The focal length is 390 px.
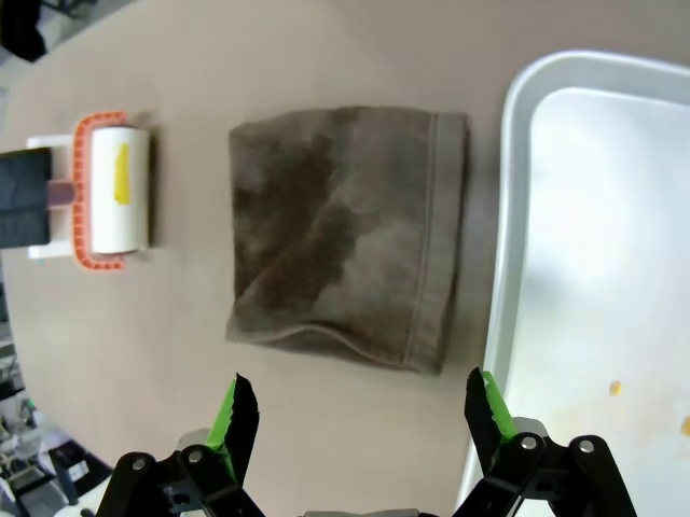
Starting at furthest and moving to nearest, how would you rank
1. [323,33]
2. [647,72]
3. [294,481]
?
[294,481]
[323,33]
[647,72]

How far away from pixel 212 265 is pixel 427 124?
19.8 centimetres

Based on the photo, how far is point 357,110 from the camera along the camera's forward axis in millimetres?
233

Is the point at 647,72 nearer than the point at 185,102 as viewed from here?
Yes

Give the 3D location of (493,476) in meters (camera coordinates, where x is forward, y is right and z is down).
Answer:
(0.086, 0.038, 0.054)

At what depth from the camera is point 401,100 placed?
0.765 ft

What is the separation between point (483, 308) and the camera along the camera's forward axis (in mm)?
232

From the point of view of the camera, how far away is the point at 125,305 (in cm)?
36.3

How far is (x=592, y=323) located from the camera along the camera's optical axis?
0.672ft

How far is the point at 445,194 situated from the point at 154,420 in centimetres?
37.7

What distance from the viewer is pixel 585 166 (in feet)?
0.639

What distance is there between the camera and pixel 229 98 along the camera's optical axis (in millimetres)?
281

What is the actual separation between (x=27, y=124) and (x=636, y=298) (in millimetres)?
734

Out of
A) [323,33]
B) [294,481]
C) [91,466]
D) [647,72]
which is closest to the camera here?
[647,72]

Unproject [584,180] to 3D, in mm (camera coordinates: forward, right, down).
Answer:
(196, 139, -50)

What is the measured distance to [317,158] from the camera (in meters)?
0.250

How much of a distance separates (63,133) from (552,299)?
1.759 feet

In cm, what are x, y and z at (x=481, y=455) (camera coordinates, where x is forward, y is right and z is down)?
(11.5, 4.5, 6.3)

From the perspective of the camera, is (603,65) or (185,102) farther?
(185,102)

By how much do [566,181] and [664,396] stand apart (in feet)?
0.525

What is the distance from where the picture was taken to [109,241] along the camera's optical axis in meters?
0.279

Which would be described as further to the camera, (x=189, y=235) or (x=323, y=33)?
(x=189, y=235)

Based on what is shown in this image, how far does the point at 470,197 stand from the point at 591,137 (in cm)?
8.5
